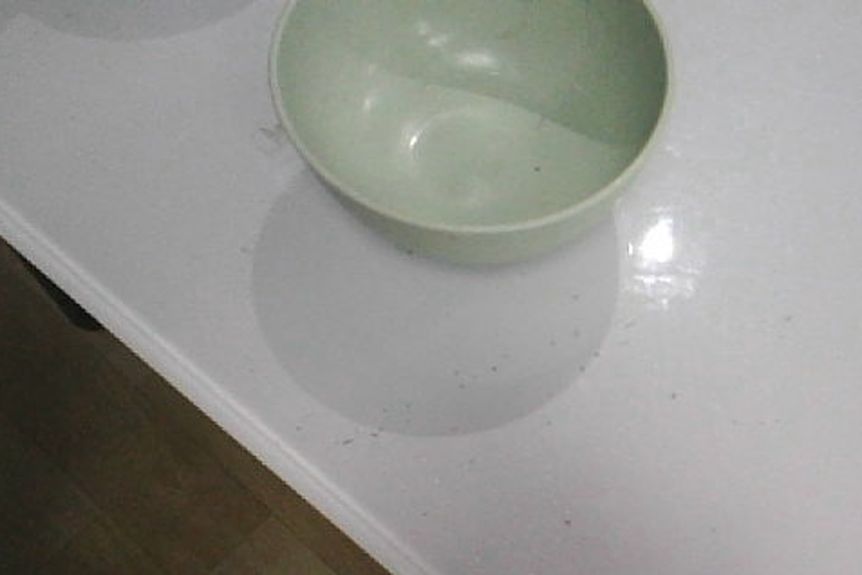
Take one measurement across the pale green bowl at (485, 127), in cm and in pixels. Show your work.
Real size ≈ 12.1 cm
Opposite edges: (288, 131), (655, 131)
Size in the image = 655 − 288 = 367 px
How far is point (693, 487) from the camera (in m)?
0.315
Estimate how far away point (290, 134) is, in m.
0.281
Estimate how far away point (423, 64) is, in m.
0.352
